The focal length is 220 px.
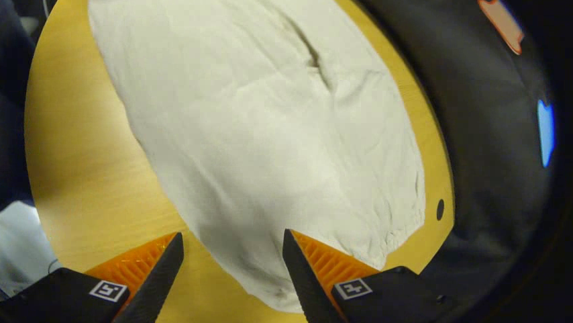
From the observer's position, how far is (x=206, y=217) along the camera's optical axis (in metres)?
0.164

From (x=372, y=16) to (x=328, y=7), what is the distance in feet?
0.673

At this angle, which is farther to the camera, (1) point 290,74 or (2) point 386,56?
(2) point 386,56

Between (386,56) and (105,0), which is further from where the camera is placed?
(386,56)

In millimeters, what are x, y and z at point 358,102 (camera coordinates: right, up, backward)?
(98, 83, -261)

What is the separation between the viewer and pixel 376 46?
34.6 cm

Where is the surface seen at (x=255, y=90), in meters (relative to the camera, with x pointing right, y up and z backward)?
(-0.027, 0.077, -0.195)

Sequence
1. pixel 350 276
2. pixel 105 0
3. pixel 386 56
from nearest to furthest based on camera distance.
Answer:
pixel 350 276, pixel 105 0, pixel 386 56

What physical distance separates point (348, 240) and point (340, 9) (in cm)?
44.9

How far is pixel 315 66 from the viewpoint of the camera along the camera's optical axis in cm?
23.7

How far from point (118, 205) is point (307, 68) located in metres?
0.252

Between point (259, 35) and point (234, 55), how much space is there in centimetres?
5.3

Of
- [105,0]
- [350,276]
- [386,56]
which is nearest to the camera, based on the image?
[350,276]

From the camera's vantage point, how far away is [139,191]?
0.468 ft

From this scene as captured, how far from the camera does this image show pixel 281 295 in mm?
183

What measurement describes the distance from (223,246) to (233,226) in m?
0.023

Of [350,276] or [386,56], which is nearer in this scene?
[350,276]

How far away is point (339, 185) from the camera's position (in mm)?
223

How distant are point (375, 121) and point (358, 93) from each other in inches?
1.90

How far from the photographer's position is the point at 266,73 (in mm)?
204

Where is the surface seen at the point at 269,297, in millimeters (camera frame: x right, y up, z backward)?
(-6, -157, -180)

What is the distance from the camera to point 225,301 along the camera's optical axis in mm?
163

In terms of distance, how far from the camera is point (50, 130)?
4.04 inches
